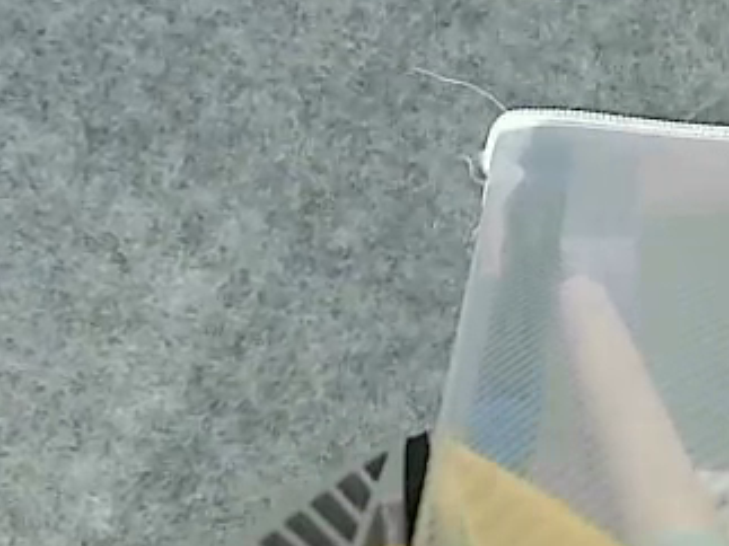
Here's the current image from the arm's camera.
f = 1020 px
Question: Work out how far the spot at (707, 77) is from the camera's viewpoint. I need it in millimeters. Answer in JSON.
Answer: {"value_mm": 253}

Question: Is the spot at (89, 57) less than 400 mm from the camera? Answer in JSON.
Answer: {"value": true}

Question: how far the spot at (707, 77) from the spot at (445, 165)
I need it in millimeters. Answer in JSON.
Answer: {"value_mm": 70}

